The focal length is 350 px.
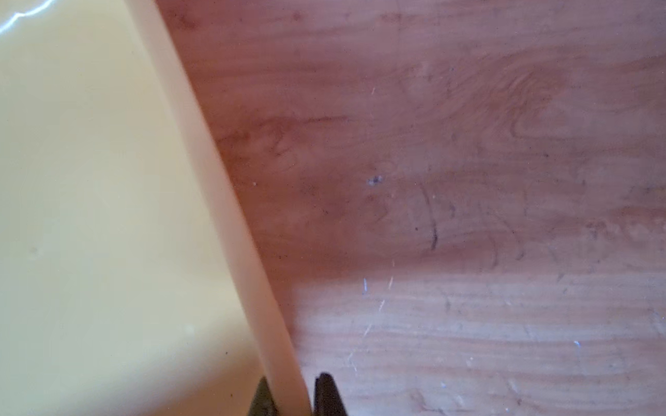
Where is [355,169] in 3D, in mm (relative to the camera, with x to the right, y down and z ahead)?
(9, -17, 157)

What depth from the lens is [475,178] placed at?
157mm

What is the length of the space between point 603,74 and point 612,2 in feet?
0.10

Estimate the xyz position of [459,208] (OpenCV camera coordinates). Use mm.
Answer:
(53, 0, 156)

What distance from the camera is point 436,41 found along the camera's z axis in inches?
6.37

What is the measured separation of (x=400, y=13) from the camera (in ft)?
0.54

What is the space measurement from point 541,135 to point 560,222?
35mm

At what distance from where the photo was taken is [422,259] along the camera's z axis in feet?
0.51

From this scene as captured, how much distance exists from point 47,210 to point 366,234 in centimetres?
14.3

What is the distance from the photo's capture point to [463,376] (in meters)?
0.15

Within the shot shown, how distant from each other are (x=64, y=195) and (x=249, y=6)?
0.12m

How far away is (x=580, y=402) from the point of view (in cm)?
15.0

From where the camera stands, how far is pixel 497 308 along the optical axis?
0.500ft

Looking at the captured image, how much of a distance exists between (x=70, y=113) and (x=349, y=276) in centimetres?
14.2

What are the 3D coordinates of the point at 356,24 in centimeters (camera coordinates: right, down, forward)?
(1.0, -8.1, 16.3)

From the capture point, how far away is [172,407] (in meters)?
0.14

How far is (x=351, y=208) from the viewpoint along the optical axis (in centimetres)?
15.6
